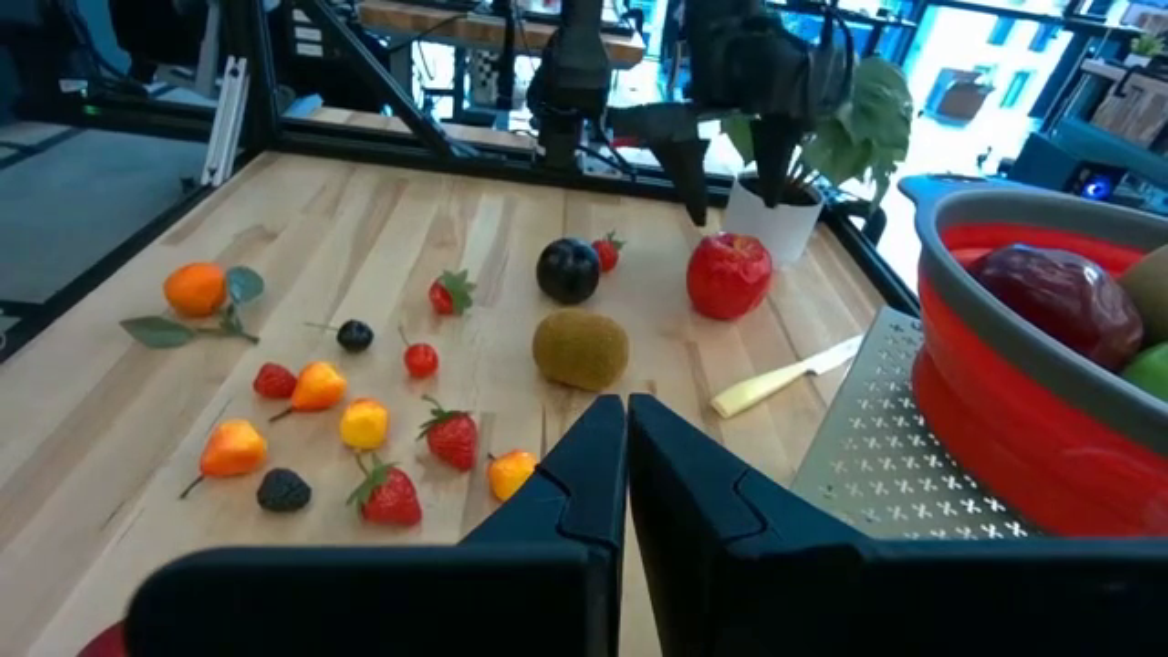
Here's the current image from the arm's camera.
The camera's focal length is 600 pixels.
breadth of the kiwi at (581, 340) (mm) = 71
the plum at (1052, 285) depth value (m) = 0.22
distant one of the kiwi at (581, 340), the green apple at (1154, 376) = kiwi
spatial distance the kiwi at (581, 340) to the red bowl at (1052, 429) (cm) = 29
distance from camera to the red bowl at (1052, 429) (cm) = 18
